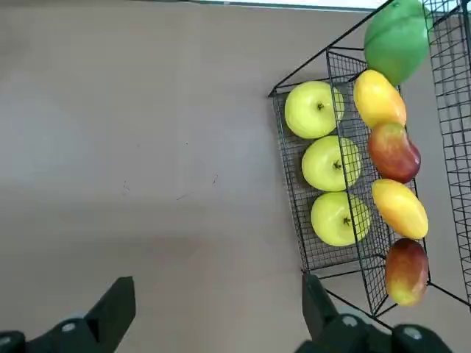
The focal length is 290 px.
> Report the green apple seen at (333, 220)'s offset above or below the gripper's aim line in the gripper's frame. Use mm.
Down 72 millimetres
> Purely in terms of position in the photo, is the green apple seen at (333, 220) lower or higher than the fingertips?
Higher
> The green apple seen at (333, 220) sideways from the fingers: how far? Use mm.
Right 190 millimetres
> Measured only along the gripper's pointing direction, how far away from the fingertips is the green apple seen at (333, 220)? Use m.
0.379 metres
